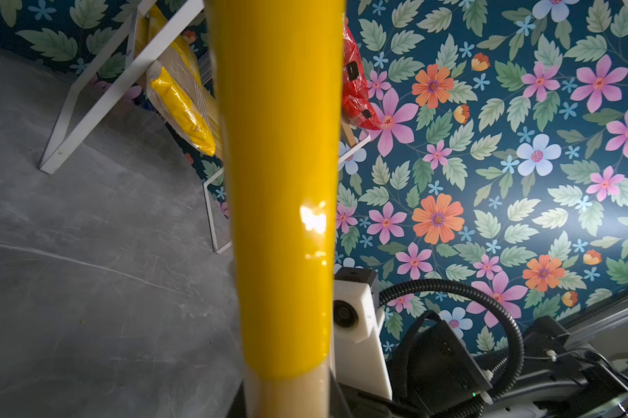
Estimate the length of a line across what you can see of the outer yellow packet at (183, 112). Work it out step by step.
Actual span ≈ 3.0 cm
Opposite edges: (171, 124), (194, 104)
Span in the image = √((194 − 171)² + (124 − 104)²) = 30 px
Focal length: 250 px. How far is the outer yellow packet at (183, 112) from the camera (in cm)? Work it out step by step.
Depth = focal length × actual span / span in the image = 250 × 3.0 / 30 = 25.0 cm
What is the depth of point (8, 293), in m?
0.205
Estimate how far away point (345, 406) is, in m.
0.067
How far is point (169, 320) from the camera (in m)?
0.328
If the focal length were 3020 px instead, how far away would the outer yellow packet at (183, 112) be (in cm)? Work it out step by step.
Depth = focal length × actual span / span in the image = 3020 × 3.0 / 30 = 302.0 cm
